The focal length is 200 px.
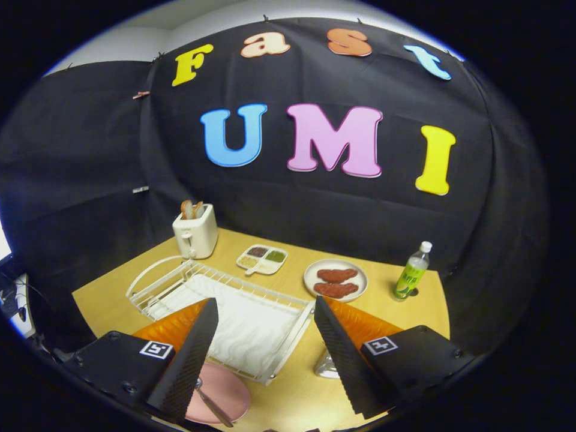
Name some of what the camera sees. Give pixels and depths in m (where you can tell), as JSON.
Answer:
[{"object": "pink plate", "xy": [224, 395]}, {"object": "dish rack", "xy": [238, 311], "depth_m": 0.427}]

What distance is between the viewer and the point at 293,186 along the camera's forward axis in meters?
0.79

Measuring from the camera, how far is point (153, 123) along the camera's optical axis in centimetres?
85.7

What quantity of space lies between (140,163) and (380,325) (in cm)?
129.4

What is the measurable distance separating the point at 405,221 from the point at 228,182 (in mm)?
797

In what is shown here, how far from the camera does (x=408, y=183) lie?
0.65 m

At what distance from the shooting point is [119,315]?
0.33 metres

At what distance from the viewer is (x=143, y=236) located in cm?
96.7

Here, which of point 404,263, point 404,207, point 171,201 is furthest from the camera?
point 171,201

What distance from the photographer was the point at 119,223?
0.81 meters

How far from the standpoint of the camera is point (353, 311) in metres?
0.11

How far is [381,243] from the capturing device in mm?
762

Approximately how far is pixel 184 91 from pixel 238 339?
125.0 centimetres

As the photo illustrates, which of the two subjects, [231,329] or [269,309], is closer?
[231,329]

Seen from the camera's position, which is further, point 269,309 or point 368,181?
point 368,181

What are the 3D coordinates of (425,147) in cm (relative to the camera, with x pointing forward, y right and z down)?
(57.7, 54.1, -30.7)

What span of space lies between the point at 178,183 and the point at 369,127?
3.286 feet

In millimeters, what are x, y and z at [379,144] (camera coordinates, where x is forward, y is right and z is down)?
(635, 347, -307)
